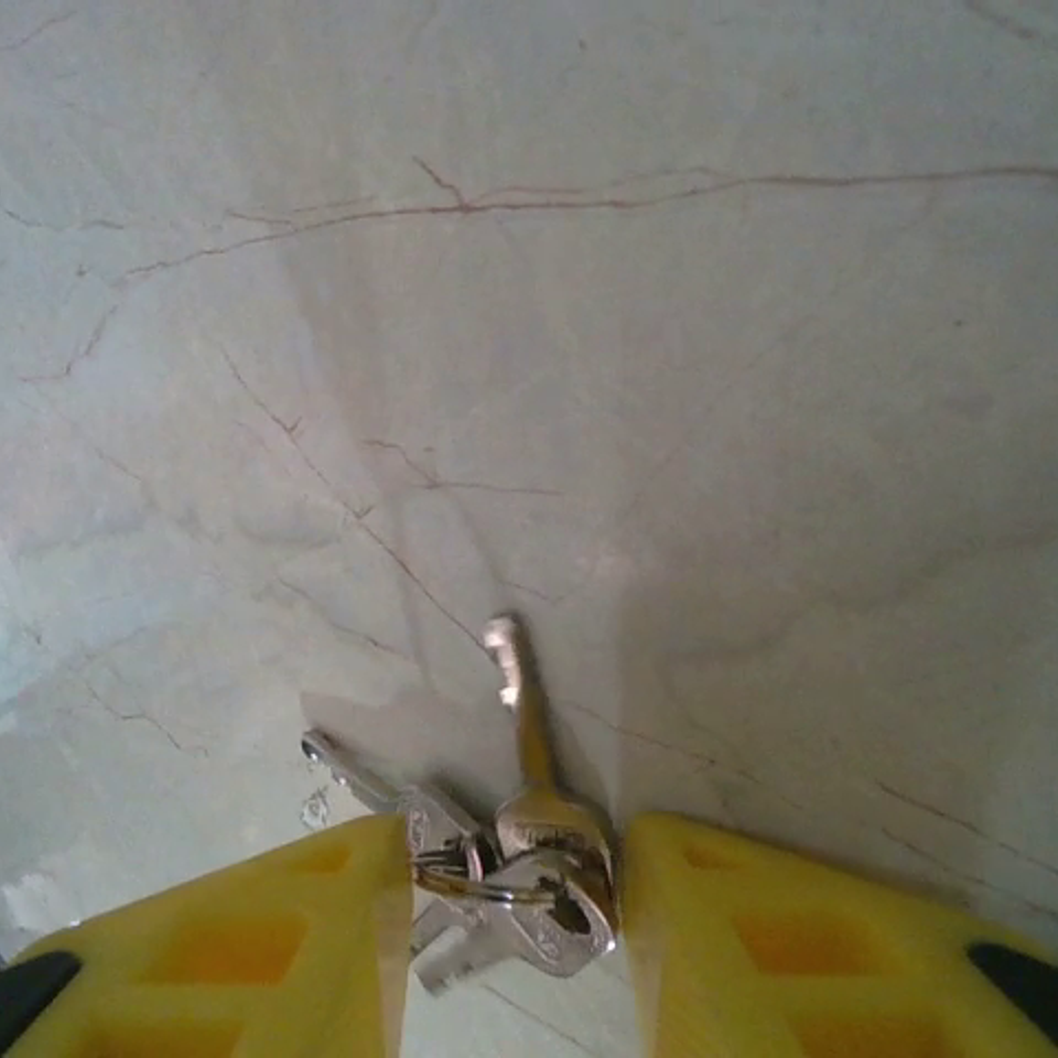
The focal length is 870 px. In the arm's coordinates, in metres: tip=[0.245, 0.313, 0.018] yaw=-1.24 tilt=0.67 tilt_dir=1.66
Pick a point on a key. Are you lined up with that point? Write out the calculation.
Key: at (552, 832)
Where the gripper would land if it went straight down: (528, 846)
Gap right in the image: about 0.002 m
Gap up in the image: about 0.002 m
Image right, in the arm's axes = (cos(yaw), sin(yaw)) = (cos(-1.24), sin(-1.24)) = (0.325, -0.946)
Image up, in the arm's axes = (-sin(yaw), cos(yaw)) = (0.946, 0.325)
Move = gap right * image right + gap up * image up = 0.002 * (0.325, -0.946) + 0.002 * (0.946, 0.325) = (0.003, -0.001) m
Goal = tip + move = (0.245, 0.313) + (0.003, -0.001) = (0.248, 0.312) m
Distance to move = sqrt(0.003^2 + (-0.001)^2) = 0.003 m
Lined up (within 0.02 m)? 0.003 < 0.02, so yes
